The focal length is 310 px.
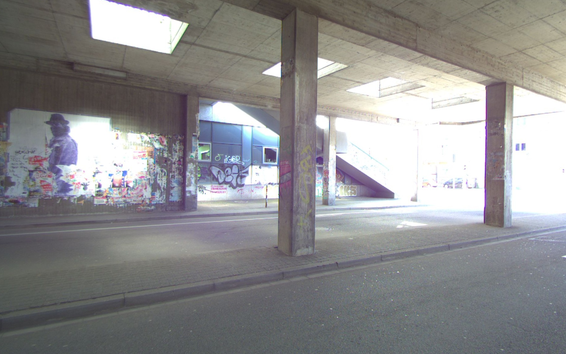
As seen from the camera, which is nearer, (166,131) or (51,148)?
(51,148)

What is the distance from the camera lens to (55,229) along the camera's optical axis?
8085mm

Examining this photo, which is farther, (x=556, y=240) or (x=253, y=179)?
(x=253, y=179)

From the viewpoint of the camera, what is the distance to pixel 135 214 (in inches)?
425

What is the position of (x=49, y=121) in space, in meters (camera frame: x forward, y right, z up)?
(10.34, -7.63, 1.74)

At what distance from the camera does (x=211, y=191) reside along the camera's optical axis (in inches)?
654

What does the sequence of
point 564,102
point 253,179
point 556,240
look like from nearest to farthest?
point 556,240 < point 564,102 < point 253,179

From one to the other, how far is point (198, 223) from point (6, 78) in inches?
290

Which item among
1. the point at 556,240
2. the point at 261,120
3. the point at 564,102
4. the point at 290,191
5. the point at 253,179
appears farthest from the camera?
the point at 253,179

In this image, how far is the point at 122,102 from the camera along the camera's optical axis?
448 inches

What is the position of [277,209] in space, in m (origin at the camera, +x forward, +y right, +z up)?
(5.52, -0.10, -0.56)

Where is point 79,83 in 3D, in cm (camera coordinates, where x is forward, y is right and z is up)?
(1077, -693, 307)

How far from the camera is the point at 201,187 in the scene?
1634 cm

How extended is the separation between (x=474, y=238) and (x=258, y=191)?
12.5 m

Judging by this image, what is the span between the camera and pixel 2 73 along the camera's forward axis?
9787 mm

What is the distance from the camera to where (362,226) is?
868 centimetres

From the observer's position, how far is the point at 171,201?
12.3 m

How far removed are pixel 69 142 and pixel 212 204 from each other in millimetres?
5808

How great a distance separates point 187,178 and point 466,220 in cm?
998

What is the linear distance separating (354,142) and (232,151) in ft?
29.6

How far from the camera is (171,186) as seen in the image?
40.3 feet

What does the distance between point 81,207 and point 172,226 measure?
14.0 ft
